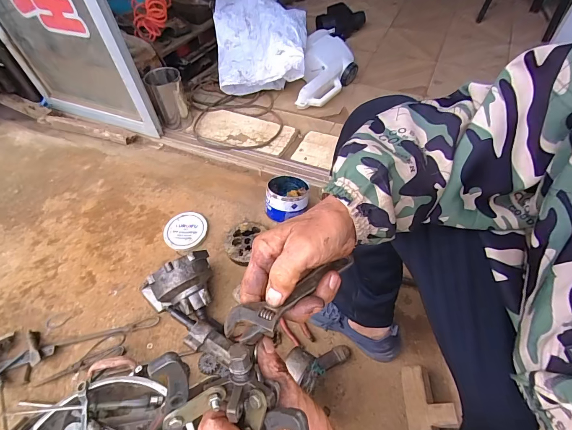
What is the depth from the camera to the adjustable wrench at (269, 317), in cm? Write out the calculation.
Edges: (223, 325), (351, 264)
True size across the view ≈ 12.9 cm
Apparent size = √((351 - 223)² + (325 - 264)²) = 142 px
Focal length ≈ 330 px
Depth = focal length × true size / apparent size = 330 × 12.9 / 142 = 30.0 cm
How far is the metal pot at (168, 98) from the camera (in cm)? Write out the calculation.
Edges: (154, 69), (181, 127)
True size across the view ≈ 27.9 cm
Apparent size = √((181 - 154)² + (127 - 69)²) = 64 px
Depth = focal length × true size / apparent size = 330 × 27.9 / 64 = 143.9 cm
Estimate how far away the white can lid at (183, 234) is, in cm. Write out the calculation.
Edges: (163, 231), (208, 230)
True size across the view ≈ 13.2 cm
Apparent size = √((208 - 163)² + (231 - 230)²) = 45 px
Depth = focal length × true size / apparent size = 330 × 13.2 / 45 = 96.8 cm
